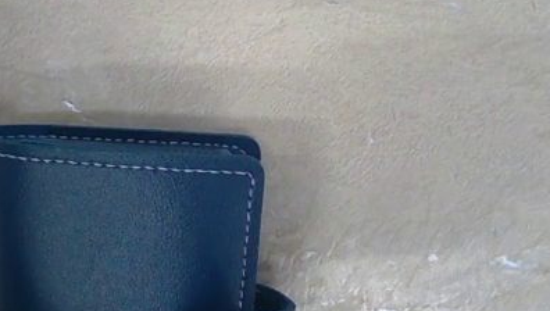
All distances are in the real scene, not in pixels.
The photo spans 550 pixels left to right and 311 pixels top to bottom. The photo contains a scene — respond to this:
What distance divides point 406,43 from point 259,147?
48 mm

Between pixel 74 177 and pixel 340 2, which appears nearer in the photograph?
pixel 74 177

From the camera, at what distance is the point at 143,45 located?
16.2cm

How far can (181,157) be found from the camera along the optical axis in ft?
0.46

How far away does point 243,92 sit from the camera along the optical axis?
0.546 feet

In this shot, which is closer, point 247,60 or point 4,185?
point 4,185

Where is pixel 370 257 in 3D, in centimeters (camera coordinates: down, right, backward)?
(3.0, 2.7, -17.8)

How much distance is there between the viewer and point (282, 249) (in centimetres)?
17.5

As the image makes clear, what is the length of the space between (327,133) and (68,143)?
7.0cm

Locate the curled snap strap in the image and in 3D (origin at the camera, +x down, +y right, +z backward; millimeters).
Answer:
(271, 310), at (43, -1, -166)

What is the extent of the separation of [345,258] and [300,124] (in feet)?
0.14

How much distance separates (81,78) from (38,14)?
0.02 m

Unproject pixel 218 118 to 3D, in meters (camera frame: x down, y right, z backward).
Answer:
(-0.010, -0.016, -0.167)

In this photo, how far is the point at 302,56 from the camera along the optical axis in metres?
0.17

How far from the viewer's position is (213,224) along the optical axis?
0.467 ft

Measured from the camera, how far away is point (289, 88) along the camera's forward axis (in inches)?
6.59

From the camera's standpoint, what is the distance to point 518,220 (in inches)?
7.04
